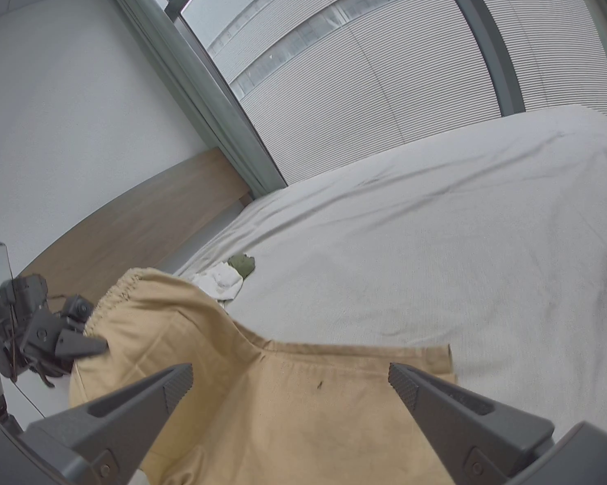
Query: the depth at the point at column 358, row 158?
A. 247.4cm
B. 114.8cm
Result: B.
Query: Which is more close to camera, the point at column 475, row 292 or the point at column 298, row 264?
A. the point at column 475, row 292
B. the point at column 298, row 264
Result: A.
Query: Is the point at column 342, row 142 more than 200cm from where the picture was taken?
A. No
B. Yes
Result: A.
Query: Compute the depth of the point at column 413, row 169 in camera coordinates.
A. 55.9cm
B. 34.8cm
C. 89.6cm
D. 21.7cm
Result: A.
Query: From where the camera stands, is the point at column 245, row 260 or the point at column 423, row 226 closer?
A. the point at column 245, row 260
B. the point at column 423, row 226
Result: B.
